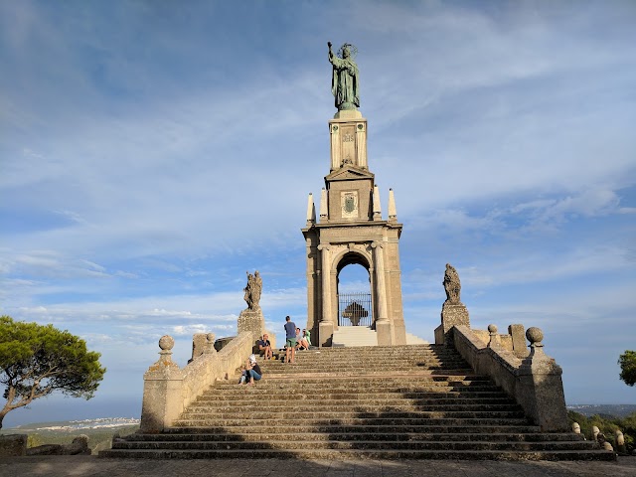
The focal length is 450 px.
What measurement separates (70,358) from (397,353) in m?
19.6

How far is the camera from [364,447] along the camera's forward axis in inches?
335

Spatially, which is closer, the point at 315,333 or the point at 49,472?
the point at 49,472

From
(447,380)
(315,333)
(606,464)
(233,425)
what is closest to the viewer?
(606,464)

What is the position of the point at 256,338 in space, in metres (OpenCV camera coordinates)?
(-2.35, 3.85, 17.39)

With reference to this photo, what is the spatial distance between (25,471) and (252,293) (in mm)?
10662

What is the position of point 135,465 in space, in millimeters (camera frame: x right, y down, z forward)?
(-3276, 4080, 8109)

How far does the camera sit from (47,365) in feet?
81.9

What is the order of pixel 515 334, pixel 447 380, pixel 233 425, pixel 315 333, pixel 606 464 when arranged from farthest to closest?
1. pixel 315 333
2. pixel 515 334
3. pixel 447 380
4. pixel 233 425
5. pixel 606 464

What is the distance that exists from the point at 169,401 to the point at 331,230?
642 inches

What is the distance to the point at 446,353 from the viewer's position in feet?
50.9

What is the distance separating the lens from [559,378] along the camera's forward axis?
9.32 metres

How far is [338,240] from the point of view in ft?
82.5

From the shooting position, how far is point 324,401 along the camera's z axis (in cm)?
1077

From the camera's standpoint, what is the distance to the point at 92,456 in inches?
363

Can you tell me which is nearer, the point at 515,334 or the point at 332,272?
the point at 515,334

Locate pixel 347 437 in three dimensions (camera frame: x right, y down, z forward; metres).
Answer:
(0.58, 3.92, 8.89)

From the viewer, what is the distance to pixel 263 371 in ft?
47.4

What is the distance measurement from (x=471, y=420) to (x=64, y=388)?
25.3 meters

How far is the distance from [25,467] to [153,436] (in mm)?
2300

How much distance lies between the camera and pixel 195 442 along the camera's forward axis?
9117 mm

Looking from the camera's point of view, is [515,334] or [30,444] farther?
[30,444]

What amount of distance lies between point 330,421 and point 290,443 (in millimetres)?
1151
